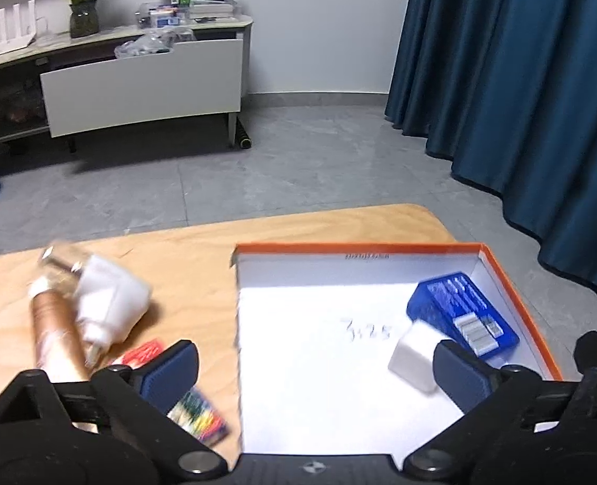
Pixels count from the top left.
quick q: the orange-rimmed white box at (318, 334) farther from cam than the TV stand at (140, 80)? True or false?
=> false
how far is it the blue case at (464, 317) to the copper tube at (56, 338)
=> ~31.5 centimeters
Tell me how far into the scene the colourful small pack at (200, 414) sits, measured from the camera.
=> ~22.8 centimeters
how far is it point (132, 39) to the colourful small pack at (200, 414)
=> ~115.0 centimeters
